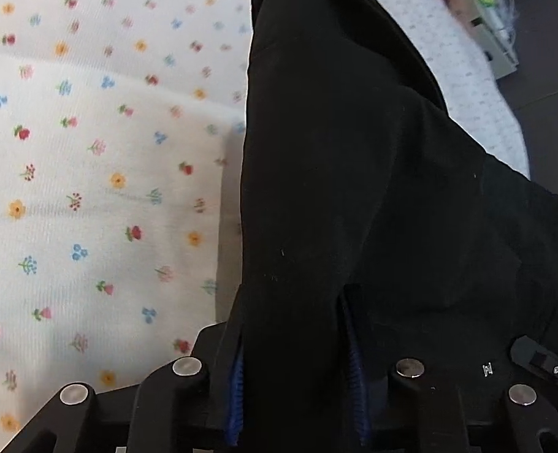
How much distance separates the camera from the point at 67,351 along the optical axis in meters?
0.120

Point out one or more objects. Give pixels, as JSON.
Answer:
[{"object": "large dark garment", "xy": [353, 163]}]

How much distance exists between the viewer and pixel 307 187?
3.95 inches

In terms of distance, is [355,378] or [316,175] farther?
[316,175]

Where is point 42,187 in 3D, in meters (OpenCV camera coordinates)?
(-0.094, -0.014, 0.129)

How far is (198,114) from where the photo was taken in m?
0.188

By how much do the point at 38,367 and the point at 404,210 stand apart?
0.163 metres

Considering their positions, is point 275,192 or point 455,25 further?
point 455,25

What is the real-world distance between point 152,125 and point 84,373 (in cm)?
11.4

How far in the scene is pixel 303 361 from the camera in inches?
3.67

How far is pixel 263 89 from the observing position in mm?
109

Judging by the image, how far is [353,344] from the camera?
0.086m

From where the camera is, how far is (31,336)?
113 mm

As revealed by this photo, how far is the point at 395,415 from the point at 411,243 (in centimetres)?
10.9

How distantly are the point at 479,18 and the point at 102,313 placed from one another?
5.142 feet

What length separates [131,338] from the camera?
0.452 feet

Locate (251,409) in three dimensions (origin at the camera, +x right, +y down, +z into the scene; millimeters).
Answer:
(-7, 48, 91)
